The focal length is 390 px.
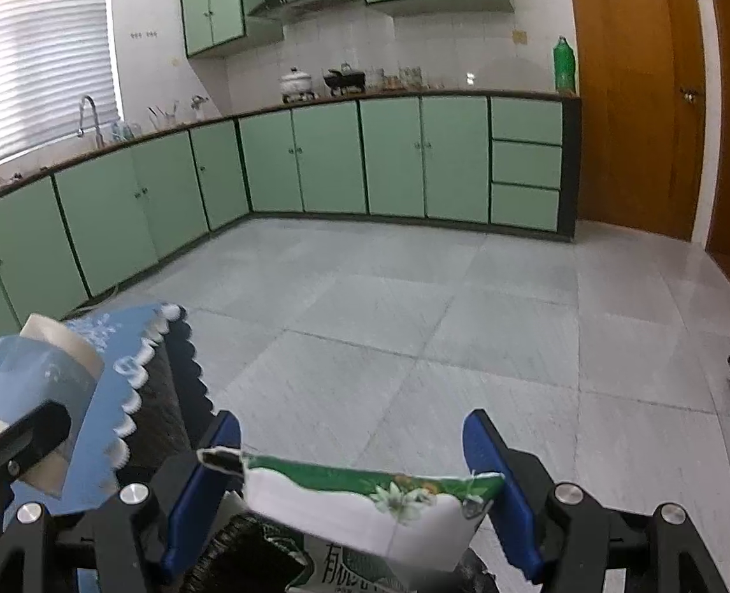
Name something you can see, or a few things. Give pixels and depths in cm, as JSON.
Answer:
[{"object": "torn carton", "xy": [371, 514], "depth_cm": 7.1}]

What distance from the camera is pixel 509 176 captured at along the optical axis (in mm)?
1836

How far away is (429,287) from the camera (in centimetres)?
153.7

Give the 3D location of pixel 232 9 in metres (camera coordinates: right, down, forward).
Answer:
(-0.890, -2.006, 2.052)

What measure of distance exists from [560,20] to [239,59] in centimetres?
241.8

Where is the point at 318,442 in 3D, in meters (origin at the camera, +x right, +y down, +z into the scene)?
(-0.111, 0.352, 0.896)

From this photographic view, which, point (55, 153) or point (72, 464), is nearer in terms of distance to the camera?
point (72, 464)

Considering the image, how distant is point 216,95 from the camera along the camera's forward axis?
107.67 inches

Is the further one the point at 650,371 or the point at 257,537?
the point at 650,371

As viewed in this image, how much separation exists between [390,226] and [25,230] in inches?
76.80

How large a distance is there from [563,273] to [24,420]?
1.783 meters

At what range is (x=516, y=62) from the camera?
6.367 ft

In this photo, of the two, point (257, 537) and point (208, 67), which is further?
point (208, 67)

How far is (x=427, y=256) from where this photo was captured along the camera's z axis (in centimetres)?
180.3

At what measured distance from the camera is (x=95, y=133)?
5.964 feet

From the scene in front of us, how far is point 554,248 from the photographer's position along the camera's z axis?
1.797 meters

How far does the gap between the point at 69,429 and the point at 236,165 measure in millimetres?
2657

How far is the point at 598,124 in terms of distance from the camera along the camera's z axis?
1888mm
